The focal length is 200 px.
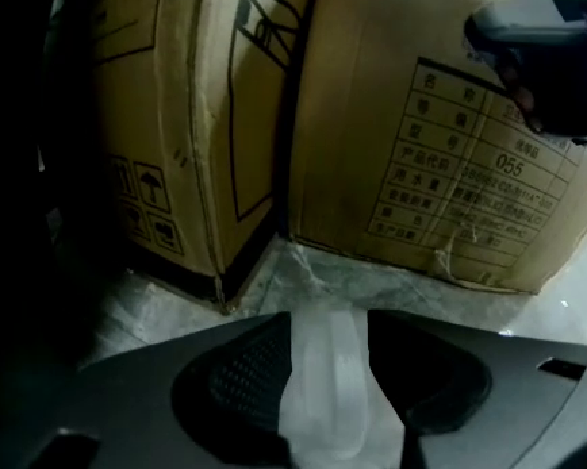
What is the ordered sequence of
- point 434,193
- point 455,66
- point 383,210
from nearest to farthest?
point 455,66 → point 434,193 → point 383,210

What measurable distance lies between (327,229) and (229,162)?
0.639ft

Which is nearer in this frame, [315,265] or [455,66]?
[455,66]

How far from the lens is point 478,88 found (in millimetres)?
135

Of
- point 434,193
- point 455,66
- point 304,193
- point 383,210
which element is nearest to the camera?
point 455,66

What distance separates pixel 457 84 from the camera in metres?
0.143

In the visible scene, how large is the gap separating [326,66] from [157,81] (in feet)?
0.580

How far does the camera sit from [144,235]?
0.217m

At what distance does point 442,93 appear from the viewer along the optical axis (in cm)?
15.6

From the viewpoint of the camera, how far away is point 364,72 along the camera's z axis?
17.6 cm

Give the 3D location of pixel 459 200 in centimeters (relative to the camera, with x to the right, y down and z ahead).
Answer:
(22.1, -4.2, 21.8)

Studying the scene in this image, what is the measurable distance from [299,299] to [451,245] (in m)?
0.245

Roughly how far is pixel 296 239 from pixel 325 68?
263 millimetres

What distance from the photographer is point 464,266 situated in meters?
0.275

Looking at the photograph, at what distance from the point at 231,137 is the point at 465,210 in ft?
0.987

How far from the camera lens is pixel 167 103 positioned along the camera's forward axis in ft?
0.384

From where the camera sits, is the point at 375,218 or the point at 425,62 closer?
the point at 425,62

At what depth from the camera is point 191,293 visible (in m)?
0.250

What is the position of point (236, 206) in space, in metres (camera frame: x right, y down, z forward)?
(-0.059, -0.028, 0.206)

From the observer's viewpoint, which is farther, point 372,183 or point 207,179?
point 372,183

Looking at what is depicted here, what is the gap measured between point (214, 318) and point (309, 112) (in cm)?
28.0

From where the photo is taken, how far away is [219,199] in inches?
6.86

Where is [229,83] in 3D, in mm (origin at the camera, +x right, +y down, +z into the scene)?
(-52, -112, 129)
